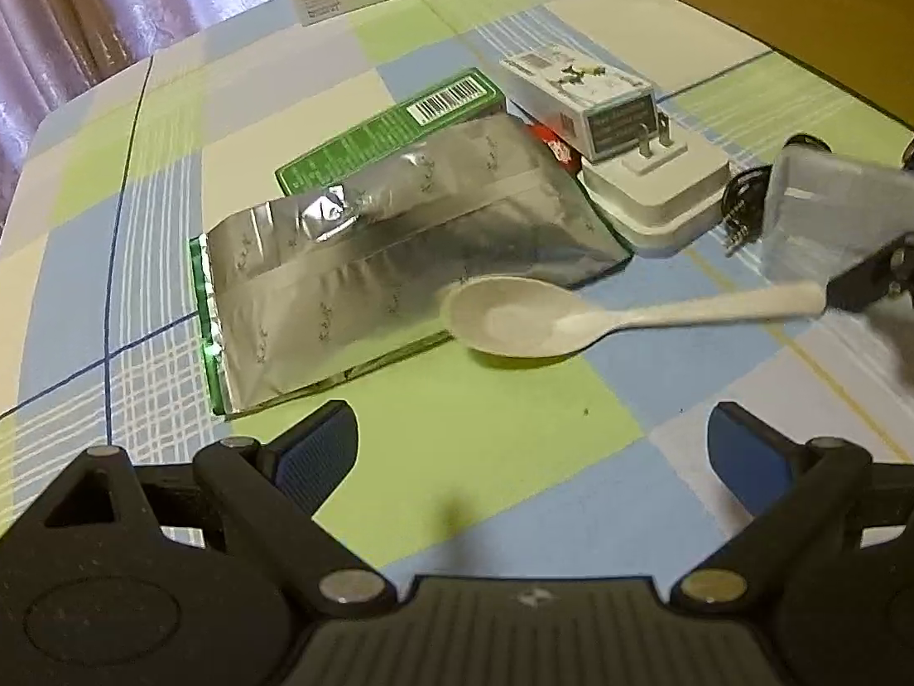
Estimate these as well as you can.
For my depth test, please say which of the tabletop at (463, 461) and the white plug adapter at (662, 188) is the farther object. white plug adapter
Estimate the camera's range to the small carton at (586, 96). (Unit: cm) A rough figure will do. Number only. 28
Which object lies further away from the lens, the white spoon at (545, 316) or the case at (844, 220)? white spoon
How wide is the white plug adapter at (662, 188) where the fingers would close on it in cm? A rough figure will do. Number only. 6
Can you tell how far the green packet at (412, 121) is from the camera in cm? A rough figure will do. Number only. 28
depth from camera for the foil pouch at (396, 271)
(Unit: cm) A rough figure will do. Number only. 24
